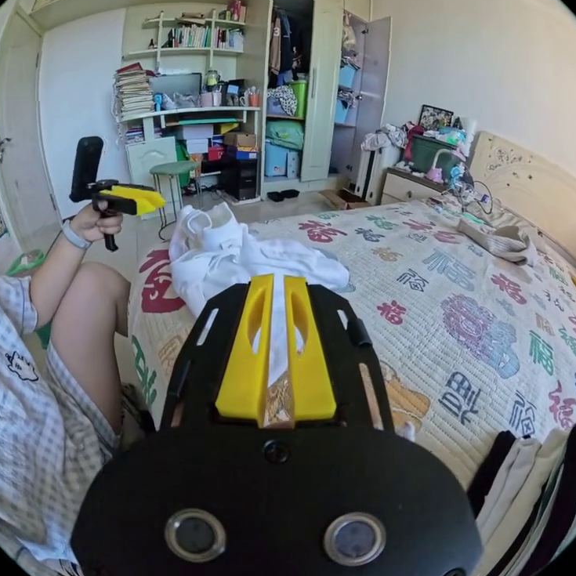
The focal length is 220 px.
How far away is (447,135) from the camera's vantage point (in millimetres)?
1397

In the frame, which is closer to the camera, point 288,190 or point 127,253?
point 127,253

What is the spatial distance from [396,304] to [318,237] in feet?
0.912

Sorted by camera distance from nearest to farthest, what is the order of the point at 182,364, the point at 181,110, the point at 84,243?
the point at 182,364, the point at 84,243, the point at 181,110

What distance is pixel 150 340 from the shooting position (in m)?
0.302

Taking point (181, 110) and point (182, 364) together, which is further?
point (181, 110)

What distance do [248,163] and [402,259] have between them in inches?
82.29

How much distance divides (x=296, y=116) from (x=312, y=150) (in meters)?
0.462

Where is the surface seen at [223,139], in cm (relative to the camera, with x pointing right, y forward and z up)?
(-72.1, 208.7, 168.9)

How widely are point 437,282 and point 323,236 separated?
12.60 inches

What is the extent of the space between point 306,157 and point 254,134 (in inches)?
28.31

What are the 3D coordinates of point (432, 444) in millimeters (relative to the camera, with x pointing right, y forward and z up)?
(186, 204, -201)

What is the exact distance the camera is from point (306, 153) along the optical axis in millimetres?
2337

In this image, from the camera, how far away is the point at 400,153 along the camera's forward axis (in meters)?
1.830

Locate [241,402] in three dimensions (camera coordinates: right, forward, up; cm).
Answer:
(-1.4, 6.1, -3.5)

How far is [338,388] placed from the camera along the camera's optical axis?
0.065 metres

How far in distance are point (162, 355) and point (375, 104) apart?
3.250 metres

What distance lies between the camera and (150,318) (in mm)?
324

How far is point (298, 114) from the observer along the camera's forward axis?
2029 mm

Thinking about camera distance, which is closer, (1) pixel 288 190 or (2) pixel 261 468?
(2) pixel 261 468

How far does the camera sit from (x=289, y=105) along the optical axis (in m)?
1.916

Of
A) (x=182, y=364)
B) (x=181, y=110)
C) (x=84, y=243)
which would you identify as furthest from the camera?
(x=181, y=110)

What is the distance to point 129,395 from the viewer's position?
0.586 m
